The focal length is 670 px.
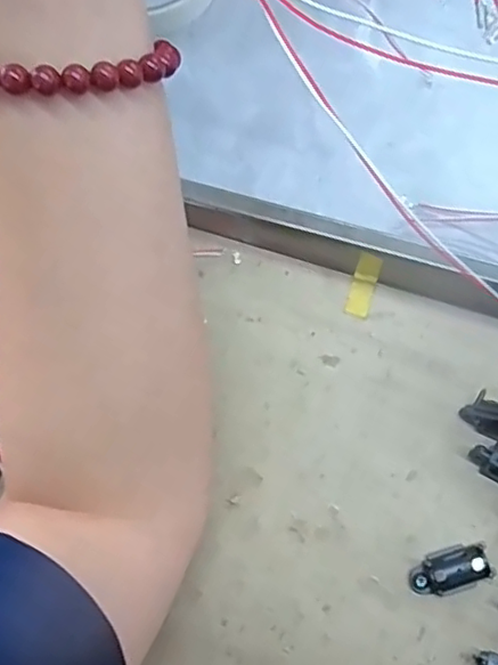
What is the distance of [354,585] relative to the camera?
0.303 metres

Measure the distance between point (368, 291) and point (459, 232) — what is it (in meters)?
0.058

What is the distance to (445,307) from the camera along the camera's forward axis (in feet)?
1.106

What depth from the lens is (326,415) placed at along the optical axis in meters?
0.327

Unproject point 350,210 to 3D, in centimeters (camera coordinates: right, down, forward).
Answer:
(5.5, -6.6, 35.9)

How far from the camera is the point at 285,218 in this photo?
13.40 inches

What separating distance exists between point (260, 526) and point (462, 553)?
9.3cm

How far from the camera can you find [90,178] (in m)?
0.202

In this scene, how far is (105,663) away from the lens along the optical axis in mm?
226

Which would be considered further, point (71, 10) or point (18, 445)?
point (18, 445)

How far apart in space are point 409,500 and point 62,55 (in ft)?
0.779

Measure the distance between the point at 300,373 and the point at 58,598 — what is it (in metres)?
0.154

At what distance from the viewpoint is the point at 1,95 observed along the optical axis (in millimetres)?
185

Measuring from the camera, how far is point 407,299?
1.117ft

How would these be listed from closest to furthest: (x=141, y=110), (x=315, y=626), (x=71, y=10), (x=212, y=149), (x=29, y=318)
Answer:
(x=71, y=10) → (x=141, y=110) → (x=29, y=318) → (x=315, y=626) → (x=212, y=149)

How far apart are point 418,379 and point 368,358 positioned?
2.7 centimetres

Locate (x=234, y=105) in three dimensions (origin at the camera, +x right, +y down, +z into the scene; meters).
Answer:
(-0.008, -0.133, 0.391)

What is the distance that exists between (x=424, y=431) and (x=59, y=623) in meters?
0.181

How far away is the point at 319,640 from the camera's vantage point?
298 mm

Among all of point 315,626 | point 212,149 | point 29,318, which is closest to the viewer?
point 29,318

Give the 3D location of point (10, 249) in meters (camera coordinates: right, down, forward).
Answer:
(-0.076, -0.027, 0.220)

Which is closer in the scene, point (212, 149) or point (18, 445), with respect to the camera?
point (18, 445)

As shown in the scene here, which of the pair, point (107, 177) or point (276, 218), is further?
point (276, 218)
